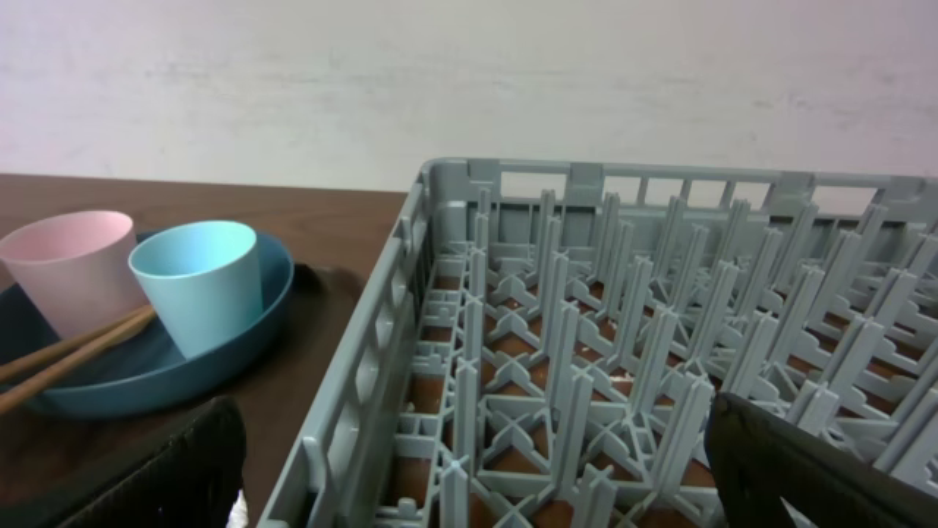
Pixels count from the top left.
how much further does the gripper need to advance to be level with the pegged grey rack at pixel x=616, y=338
(in inches) 8.6 inches or so.
How far do I shift left or right to line up with the pegged grey rack at pixel x=616, y=338? (in inches) Roughly 4.3 inches right.
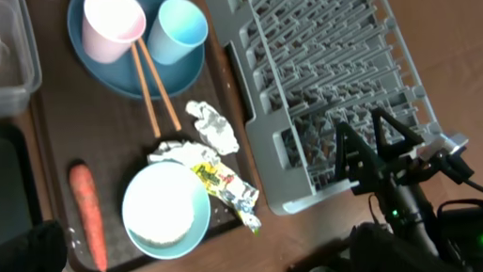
how much further does the gripper need to advance to be level with the carrot at pixel x=86, y=213
(in inches) 8.3 inches or so.
How far do I shift left or right to line up with the carrot at pixel x=86, y=213? (in inches) Roughly 5.7 inches left.
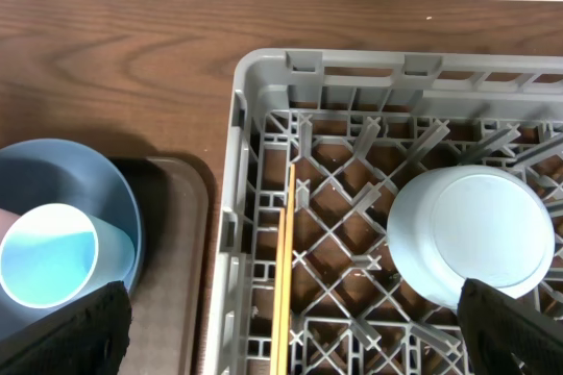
how much further does the gripper need to advance to be level with the big grey rack at pixel x=259, y=84
(in inches) 9.5 inches or so.
How far do I shift left or right to line up with the big grey rack at pixel x=259, y=84? (in inches) Roughly 1.0 inches left.
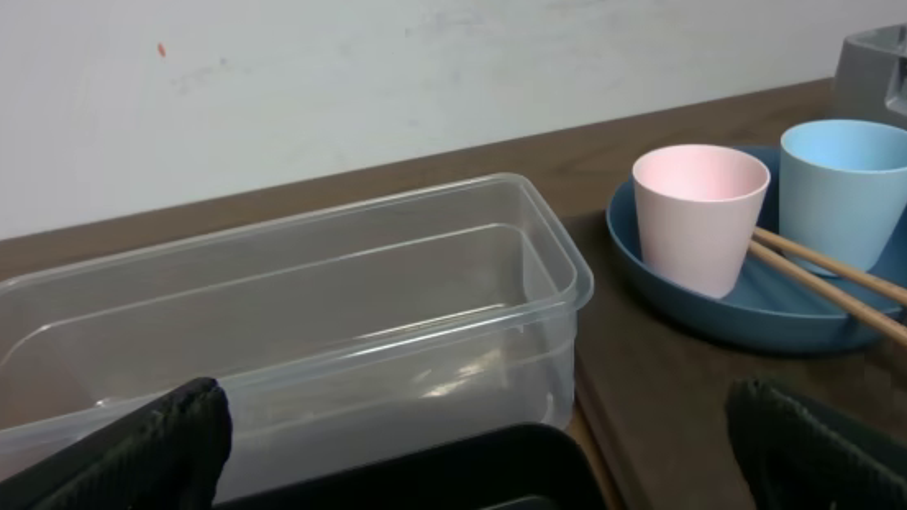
how much further does the gripper need to advance to be level with the tub at pixel x=274, y=348
(in inches) 8.3 inches or so.
How far do I shift left or right to line up with the tub at pixel x=274, y=348? (in inches) Roughly 5.3 inches left.
